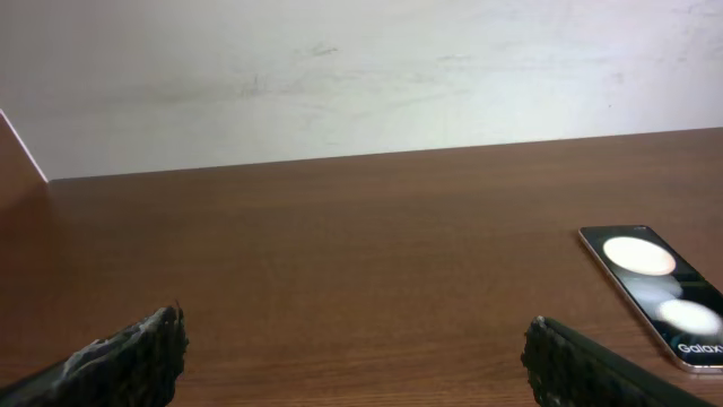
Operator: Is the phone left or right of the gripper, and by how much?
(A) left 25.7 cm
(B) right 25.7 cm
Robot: (B)
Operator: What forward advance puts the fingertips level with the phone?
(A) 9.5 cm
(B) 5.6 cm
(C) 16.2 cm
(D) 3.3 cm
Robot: (C)
